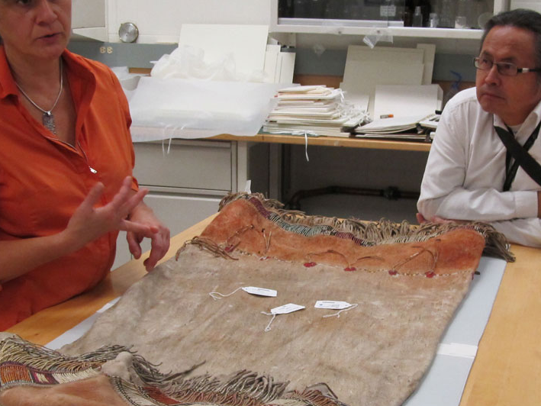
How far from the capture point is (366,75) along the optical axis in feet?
12.3

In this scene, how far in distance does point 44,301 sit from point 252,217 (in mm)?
552

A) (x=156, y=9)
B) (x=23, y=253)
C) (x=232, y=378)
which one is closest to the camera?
(x=232, y=378)

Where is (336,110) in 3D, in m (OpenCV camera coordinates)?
(0.29, -0.40, 3.35)

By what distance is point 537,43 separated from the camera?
6.61 ft

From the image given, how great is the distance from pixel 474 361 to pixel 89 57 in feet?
10.8

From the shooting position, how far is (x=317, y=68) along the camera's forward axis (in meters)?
3.87

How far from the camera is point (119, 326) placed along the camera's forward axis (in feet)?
4.40

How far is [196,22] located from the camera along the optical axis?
13.2 feet

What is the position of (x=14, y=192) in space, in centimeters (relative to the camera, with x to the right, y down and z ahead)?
(-49, -2, 149)

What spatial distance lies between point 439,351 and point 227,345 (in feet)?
1.18

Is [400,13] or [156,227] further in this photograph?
[400,13]

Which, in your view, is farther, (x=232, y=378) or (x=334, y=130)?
(x=334, y=130)

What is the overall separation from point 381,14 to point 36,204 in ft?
7.88

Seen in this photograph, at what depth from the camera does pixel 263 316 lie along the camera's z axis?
1.42 m

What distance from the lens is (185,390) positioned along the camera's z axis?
3.62 ft

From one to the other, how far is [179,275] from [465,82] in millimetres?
2467

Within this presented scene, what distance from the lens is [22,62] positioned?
1.60 m

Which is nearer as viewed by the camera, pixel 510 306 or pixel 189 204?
pixel 510 306

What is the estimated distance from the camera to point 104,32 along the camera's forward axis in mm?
4126

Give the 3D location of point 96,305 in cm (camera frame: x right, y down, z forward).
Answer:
(-34, 20, 150)

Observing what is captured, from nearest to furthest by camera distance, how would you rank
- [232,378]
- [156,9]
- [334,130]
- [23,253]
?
[232,378], [23,253], [334,130], [156,9]

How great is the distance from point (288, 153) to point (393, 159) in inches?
21.0
